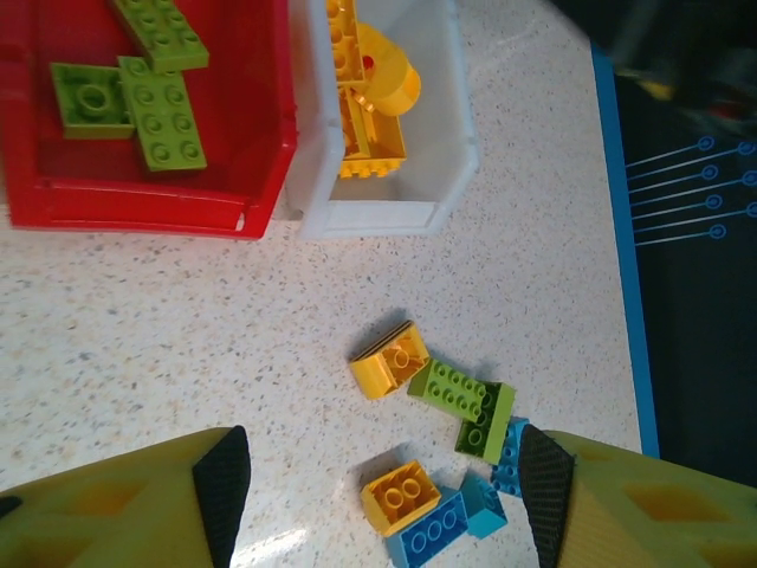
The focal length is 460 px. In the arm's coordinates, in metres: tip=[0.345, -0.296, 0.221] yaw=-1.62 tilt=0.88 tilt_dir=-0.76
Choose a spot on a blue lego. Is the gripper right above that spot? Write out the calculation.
Blue lego: at (485, 509)
Spot straight below the gripper: (156, 389)
Offset right in the picture ~ 0.236 m
Offset up in the picture ~ -0.100 m
Picture right, in the arm's axes = (cos(yaw), sin(yaw)) = (cos(-1.62), sin(-1.62)) = (-0.049, -0.999)
Picture up, in the arm's axes = (-sin(yaw), cos(yaw)) = (0.999, -0.049)
Move = offset right * picture right + offset up * picture up = 0.236 * (-0.049, -0.999) + (-0.100) * (0.999, -0.049) = (-0.111, -0.231) m
Target = tip + move = (0.345, -0.296) + (-0.111, -0.231) = (0.234, -0.527) m
Distance to move = sqrt((-0.111)**2 + (-0.231)**2) = 0.256 m
Lined up (within 0.02 m)? 0.256 >= 0.02, so no
